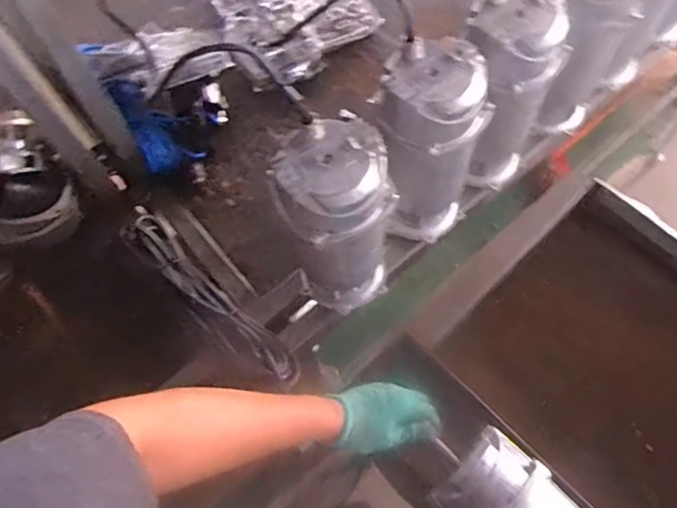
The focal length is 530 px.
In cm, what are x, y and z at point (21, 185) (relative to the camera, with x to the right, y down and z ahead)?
(-44.5, -9.7, 76.7)

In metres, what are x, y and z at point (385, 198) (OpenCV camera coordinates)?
(0.055, -0.065, 0.617)

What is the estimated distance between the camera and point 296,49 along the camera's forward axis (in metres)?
1.006

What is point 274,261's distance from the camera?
2.942ft

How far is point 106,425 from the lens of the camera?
1.413 ft

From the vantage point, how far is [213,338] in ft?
2.591

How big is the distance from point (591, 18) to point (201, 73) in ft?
1.952

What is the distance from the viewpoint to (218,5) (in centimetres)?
114.5

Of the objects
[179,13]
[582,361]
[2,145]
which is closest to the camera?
[2,145]

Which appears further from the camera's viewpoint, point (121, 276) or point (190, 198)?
point (190, 198)

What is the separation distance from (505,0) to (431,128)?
204mm

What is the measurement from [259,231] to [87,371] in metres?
0.326

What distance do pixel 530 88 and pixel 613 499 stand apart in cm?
73.8

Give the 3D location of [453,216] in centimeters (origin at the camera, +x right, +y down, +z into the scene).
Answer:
(18.4, -5.9, 84.5)

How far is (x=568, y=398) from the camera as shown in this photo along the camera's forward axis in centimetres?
101.4

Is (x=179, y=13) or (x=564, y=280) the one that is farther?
(x=179, y=13)

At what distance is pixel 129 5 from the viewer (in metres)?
1.118

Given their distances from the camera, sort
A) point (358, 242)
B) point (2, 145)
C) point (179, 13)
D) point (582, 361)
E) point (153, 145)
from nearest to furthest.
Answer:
point (358, 242) < point (2, 145) < point (153, 145) < point (582, 361) < point (179, 13)

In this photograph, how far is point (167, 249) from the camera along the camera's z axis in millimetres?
844

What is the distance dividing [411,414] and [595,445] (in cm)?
53.1

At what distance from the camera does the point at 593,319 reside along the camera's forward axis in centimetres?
99.8

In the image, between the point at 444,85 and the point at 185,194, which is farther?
the point at 185,194

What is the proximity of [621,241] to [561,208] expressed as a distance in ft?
0.568
